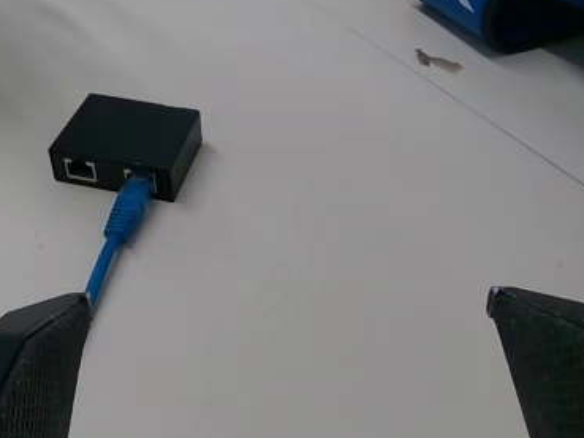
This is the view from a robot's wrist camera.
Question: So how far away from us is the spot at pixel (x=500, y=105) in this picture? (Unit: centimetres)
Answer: ~33.4 cm.

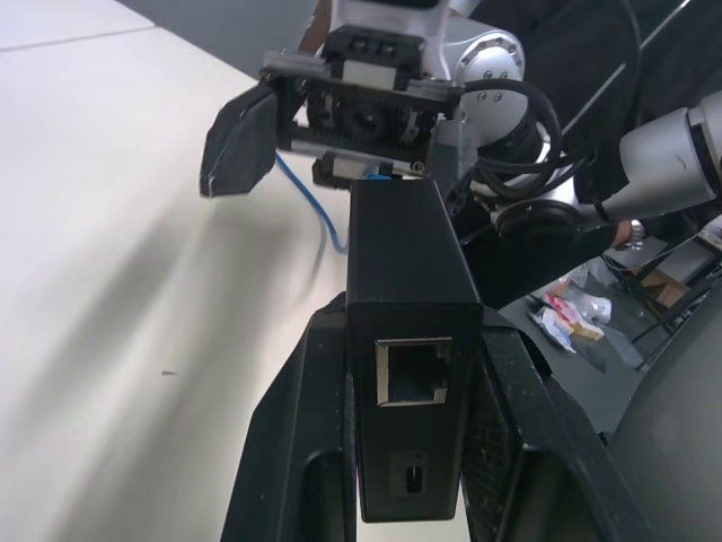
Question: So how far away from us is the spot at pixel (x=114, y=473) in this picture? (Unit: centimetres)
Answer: ~16.0 cm.

